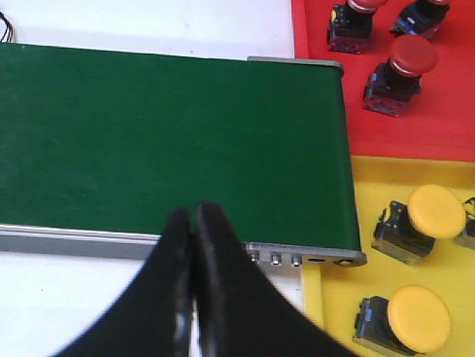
[INFO] side shift to align with the yellow button at (418,313) (cm; positive means right): 13.2
[INFO] the red button at (413,53) left or right of hand: right
[INFO] the yellow tray at (467,276) distance from fingertips (cm): 34.1
